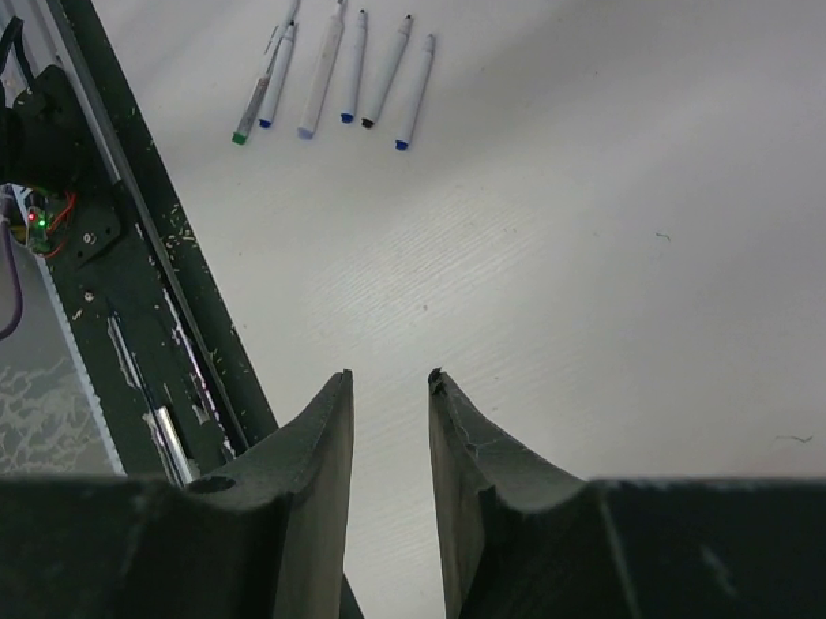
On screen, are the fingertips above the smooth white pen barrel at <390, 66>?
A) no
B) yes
A) no
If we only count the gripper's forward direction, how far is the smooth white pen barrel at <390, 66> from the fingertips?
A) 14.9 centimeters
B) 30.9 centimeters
B) 30.9 centimeters
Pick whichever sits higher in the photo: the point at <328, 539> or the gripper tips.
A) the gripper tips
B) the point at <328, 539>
A) the gripper tips
